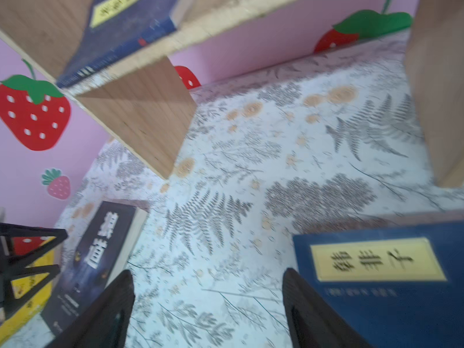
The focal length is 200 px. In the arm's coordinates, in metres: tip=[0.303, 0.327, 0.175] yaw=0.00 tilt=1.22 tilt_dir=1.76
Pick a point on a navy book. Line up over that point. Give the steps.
Navy book: pixel (403, 280)
Going straight down, the gripper lands at: (277, 316)
Error right in the picture ≈ 0.114 m
Error up in the picture ≈ 0.017 m
Picture right, in the arm's axes = (cos(yaw), sin(yaw)) = (cos(0.00), sin(0.00)) = (1.000, 0.000)
Picture up, in the arm's axes = (-sin(yaw), cos(yaw)) = (0.000, 1.000)
Move = error right × picture right + error up × picture up = 0.114 × (1.000, 0.000) + 0.017 × (0.000, 1.000) = (0.114, 0.017) m
Goal = tip + move = (0.303, 0.327) + (0.114, 0.017) = (0.417, 0.344) m
Length of the move = √(0.114² + 0.017²) = 0.115 m
Lined up before the move (within 0.02 m)? 0.115 ≥ 0.02, so no
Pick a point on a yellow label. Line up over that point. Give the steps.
Yellow label: pixel (393, 260)
Going straight down, the gripper lands at: (277, 316)
Error right in the picture ≈ 0.114 m
Error up in the picture ≈ 0.031 m
Picture right, in the arm's axes = (cos(yaw), sin(yaw)) = (cos(0.00), sin(0.00)) = (1.000, 0.000)
Picture up, in the arm's axes = (-sin(yaw), cos(yaw)) = (0.000, 1.000)
Move = error right × picture right + error up × picture up = 0.114 × (1.000, 0.000) + 0.031 × (0.000, 1.000) = (0.114, 0.031) m
Goal = tip + move = (0.303, 0.327) + (0.114, 0.031) = (0.417, 0.358) m
Length of the move = √(0.114² + 0.031²) = 0.118 m
Lined up before the move (within 0.02 m)? 0.118 ≥ 0.02, so no
